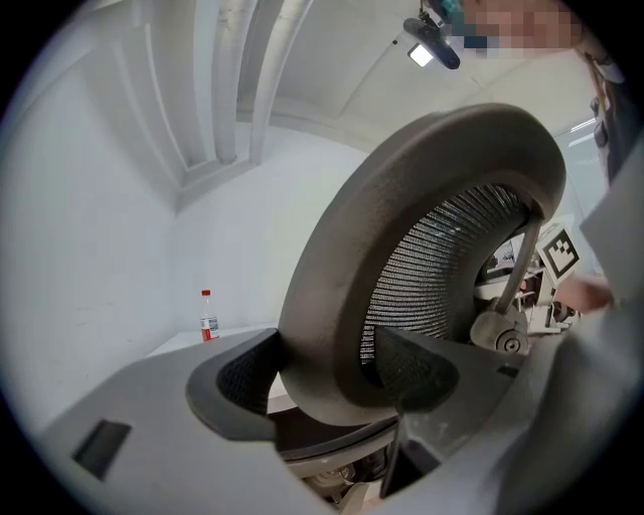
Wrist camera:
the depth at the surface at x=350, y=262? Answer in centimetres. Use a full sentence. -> The surface at x=350, y=262 appears at a camera distance of 6.7 centimetres.
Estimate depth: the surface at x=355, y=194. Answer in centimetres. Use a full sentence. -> Looking through the camera, the surface at x=355, y=194 is about 6.5 centimetres away.
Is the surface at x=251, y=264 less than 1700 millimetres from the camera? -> Yes
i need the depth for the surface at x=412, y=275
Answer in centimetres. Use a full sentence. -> Relative to the camera, the surface at x=412, y=275 sits at a depth of 9.9 centimetres.
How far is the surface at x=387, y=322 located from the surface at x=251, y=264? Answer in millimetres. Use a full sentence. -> The distance separating the surface at x=387, y=322 and the surface at x=251, y=264 is roughly 895 millimetres.
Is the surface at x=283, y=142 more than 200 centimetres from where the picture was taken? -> No
